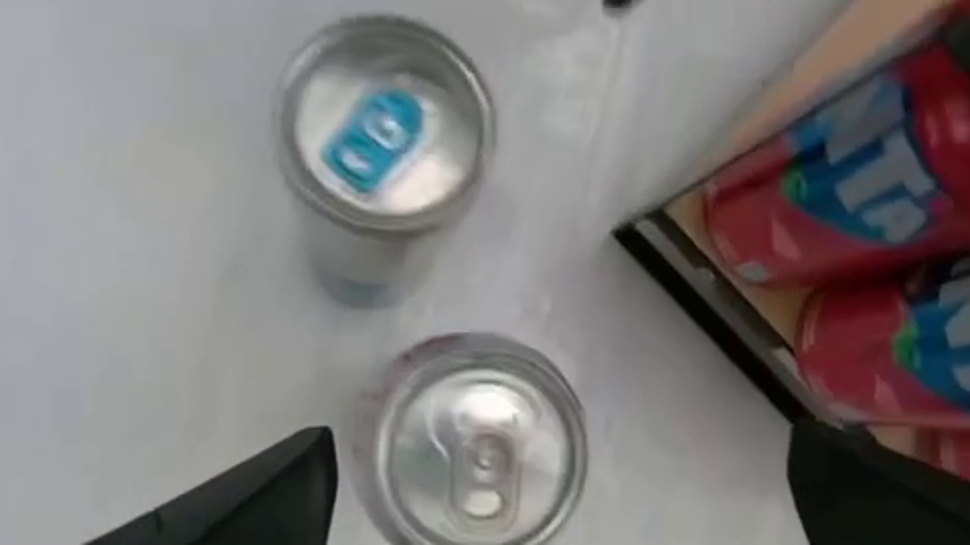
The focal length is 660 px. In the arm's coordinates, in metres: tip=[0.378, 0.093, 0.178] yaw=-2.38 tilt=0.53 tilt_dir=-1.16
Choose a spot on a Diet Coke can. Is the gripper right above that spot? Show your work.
Diet Coke can: at (476, 452)
Where the gripper would land: (503, 463)
Gap right in the picture ≈ -0.006 m
Gap up in the picture ≈ 0.002 m
Picture right, in the arm's axes = (cos(yaw), sin(yaw)) = (cos(-2.38), sin(-2.38)) = (-0.724, -0.690)
Picture up, in the arm's axes = (-sin(yaw), cos(yaw)) = (0.690, -0.724)
Move = gap right × picture right + gap up × picture up = -0.006 × (-0.724, -0.690) + 0.002 × (0.690, -0.724) = (0.006, 0.003) m
Goal = tip + move = (0.378, 0.093) + (0.006, 0.003) = (0.384, 0.096) m
Length of the move = √(0.006² + 0.003²) = 0.007 m
Lined up (within 0.02 m)? 0.007 < 0.02, so yes
